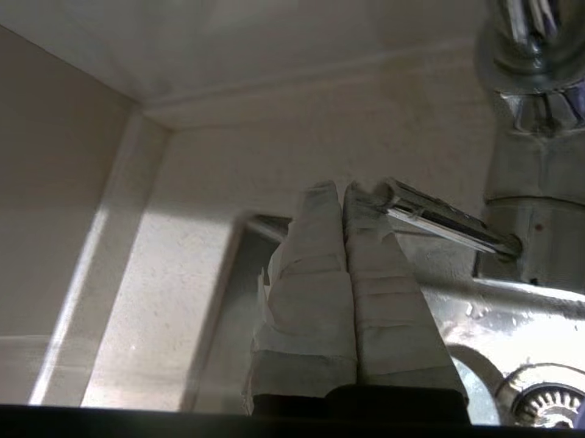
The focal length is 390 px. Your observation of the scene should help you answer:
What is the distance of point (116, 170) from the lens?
50.8cm

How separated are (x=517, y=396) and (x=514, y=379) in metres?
0.015

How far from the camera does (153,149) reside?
52.2 cm

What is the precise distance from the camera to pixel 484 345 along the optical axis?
15.24 inches

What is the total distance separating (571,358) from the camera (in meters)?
0.343

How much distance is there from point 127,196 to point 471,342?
43.8cm

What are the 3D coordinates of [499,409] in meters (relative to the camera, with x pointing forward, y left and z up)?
(0.359, -0.193, -0.178)

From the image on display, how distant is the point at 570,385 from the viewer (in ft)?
1.112

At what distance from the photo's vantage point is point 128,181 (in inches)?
20.04

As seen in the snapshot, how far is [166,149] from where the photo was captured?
52.9 centimetres

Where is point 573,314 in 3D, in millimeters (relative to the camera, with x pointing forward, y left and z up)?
(349, -255, -87)

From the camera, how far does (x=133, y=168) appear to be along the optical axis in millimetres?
511

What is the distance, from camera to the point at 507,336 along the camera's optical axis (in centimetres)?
37.8

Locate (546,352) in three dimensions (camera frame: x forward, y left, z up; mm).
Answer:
(355, -236, -124)
